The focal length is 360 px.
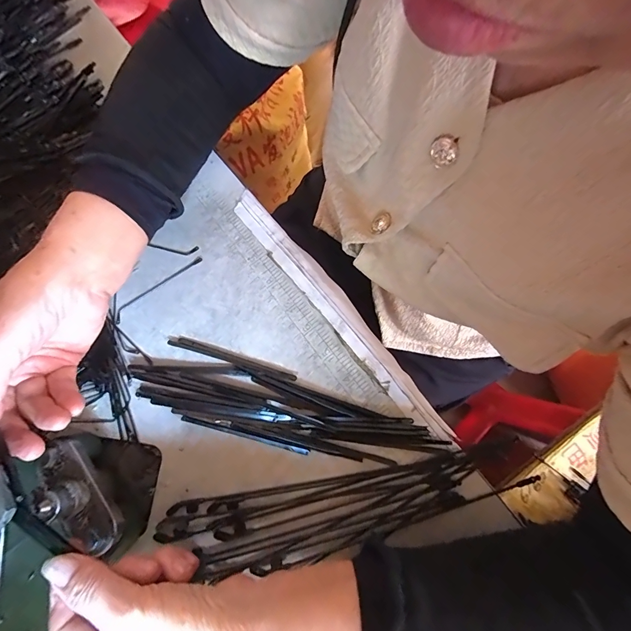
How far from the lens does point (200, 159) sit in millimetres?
306

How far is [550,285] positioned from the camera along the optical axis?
0.189 metres

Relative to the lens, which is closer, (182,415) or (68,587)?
(68,587)

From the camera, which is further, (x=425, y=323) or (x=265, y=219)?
(x=425, y=323)

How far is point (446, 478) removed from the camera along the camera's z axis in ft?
0.817

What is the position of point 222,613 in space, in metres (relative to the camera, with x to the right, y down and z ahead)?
(-0.045, 0.143, 0.171)

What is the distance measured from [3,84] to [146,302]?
0.230m

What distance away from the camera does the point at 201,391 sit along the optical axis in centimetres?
27.7

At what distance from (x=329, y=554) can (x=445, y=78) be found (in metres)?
0.294

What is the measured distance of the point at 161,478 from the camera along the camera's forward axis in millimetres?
266

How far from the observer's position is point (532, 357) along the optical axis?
0.227 meters

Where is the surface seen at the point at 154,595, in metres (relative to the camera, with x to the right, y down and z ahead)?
(-0.080, 0.139, 0.177)

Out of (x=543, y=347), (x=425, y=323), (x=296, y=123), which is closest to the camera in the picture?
(x=543, y=347)

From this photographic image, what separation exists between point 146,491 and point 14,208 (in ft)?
0.887

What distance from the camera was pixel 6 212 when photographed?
312 mm

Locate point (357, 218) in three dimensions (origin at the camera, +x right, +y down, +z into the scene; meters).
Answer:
(0.033, -0.075, 0.276)

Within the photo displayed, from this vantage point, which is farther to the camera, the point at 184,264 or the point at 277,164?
the point at 277,164

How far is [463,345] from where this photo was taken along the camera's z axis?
371 millimetres

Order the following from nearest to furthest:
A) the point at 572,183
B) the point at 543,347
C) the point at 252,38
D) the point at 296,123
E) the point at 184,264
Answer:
the point at 572,183 < the point at 543,347 < the point at 252,38 < the point at 184,264 < the point at 296,123

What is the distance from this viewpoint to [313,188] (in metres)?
0.499

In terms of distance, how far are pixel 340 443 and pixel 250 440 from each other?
6.8cm

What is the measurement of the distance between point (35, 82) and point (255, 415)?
1.173 ft

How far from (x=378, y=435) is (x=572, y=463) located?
1.130ft
